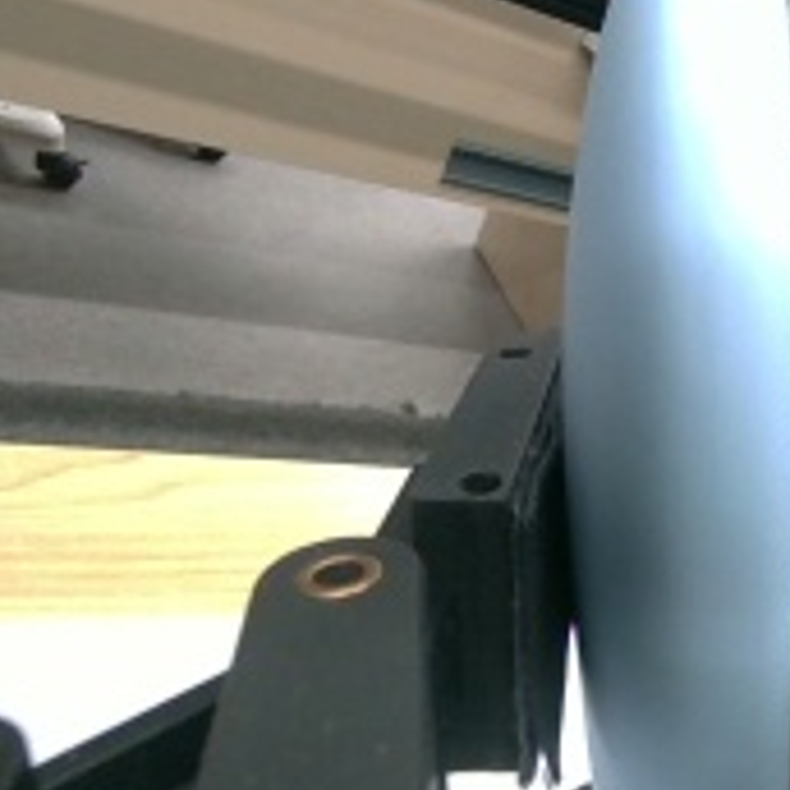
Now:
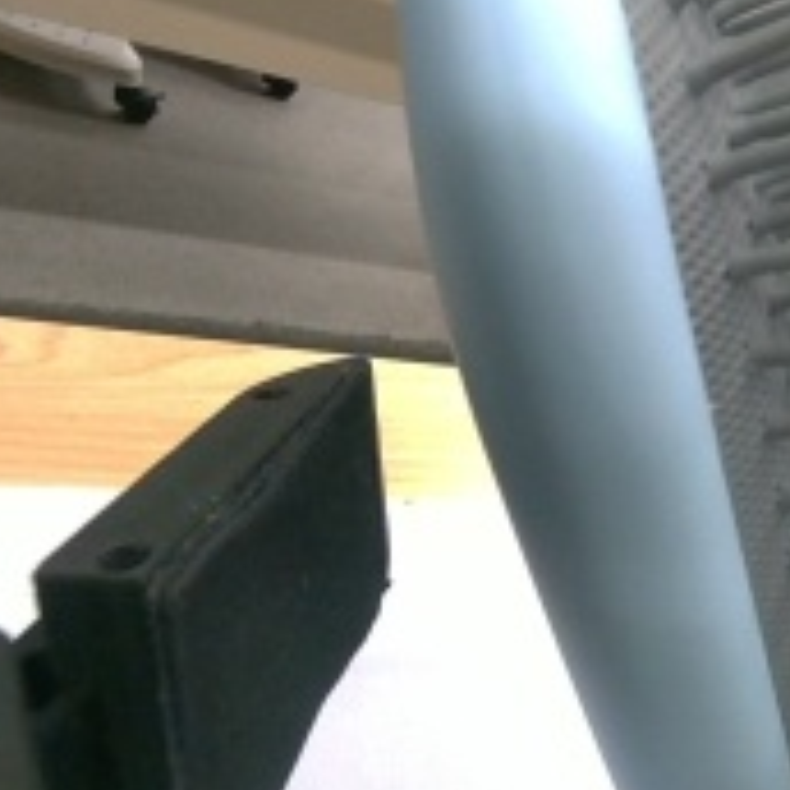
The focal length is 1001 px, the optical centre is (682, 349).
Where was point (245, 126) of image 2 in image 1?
[173, 190]
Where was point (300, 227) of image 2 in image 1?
[228, 293]
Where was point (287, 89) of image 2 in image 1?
[216, 155]
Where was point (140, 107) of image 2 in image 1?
[62, 173]
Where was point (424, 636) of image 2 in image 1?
hidden
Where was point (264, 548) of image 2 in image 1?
on the gripper
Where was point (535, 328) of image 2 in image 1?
moved
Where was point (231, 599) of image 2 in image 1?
on the gripper
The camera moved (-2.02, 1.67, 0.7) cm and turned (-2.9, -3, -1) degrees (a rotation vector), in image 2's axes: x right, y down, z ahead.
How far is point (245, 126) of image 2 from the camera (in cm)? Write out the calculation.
Same point in image 1: (173, 190)
Lens distortion: small
Without the rotation = (173, 190) rotated by (2.9, 3, 1) degrees = (236, 134)
Shift in x = 236 - 245 = -9 px, too small to triangulate
Depth ≈ 180.8 cm
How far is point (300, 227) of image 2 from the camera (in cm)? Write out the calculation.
Same point in image 1: (228, 293)
Lens distortion: small
Without the rotation = (228, 293) rotated by (2.9, 3, 1) degrees = (289, 236)
Shift in x = 289 - 300 = -11 px
Pixels from centre = 289 - 682 = -393 px
Depth = (focal length · move right - pixels from centre · move ahead) / shift = (1001 · (-2.02) - (-393) · 0.7) / (-11) = (-2022.02 - (-275.1)) / (-11) = -1746.92 / (-11) = 158.8 cm
